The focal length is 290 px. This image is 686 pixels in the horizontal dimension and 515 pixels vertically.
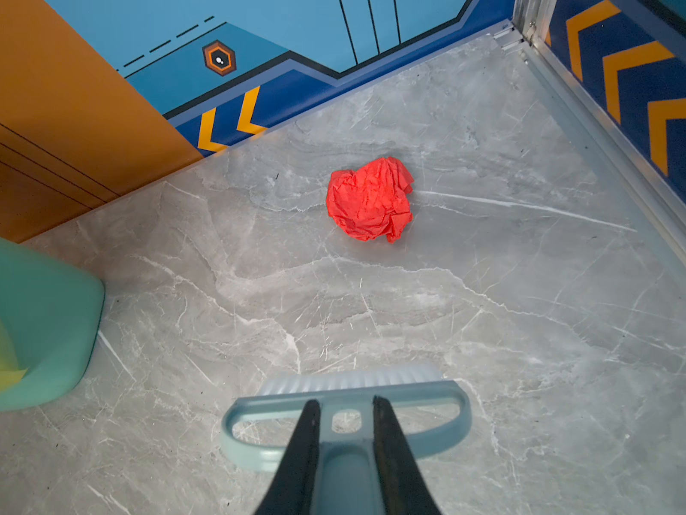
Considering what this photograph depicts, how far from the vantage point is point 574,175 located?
1.025ft

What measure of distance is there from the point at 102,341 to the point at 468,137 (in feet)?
1.93

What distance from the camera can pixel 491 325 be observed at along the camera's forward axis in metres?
0.29

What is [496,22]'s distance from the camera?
0.45 m

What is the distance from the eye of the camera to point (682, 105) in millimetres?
286

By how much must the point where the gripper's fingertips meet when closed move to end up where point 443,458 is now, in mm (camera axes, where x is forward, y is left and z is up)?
(169, -90, -121)

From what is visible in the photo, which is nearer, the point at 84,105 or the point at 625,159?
the point at 625,159

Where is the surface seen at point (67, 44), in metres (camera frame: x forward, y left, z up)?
(0.369, 0.355, 0.257)

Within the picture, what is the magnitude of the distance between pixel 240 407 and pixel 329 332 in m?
0.22

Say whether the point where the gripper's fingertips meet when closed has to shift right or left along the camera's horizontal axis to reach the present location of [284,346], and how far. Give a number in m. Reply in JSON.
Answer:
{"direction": "left", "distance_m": 0.070}

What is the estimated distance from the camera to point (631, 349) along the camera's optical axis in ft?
0.82

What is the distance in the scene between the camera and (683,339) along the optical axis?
24.1 centimetres

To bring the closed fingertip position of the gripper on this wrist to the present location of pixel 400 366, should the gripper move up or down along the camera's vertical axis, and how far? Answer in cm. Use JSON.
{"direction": "down", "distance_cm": 5.6}

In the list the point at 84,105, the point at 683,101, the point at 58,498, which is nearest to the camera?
the point at 683,101

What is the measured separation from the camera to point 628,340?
251mm

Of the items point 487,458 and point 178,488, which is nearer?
point 487,458

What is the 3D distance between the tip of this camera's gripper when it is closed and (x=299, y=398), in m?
0.02

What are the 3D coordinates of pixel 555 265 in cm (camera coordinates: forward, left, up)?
(28.8, -21.4, -0.7)

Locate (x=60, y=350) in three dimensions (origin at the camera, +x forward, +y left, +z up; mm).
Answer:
(395, 377, -116)

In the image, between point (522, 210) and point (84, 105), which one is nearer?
point (522, 210)

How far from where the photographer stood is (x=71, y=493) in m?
0.37

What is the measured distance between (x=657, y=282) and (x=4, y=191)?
3.112 ft

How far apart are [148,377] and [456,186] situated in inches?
18.18

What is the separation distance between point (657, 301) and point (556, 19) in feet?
1.28

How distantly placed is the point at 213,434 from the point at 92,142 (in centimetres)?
48.2

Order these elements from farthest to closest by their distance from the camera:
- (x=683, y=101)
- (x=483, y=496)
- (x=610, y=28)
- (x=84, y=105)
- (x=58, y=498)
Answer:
(x=84, y=105) > (x=58, y=498) > (x=610, y=28) > (x=683, y=101) > (x=483, y=496)

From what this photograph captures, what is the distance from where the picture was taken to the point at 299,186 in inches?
16.88
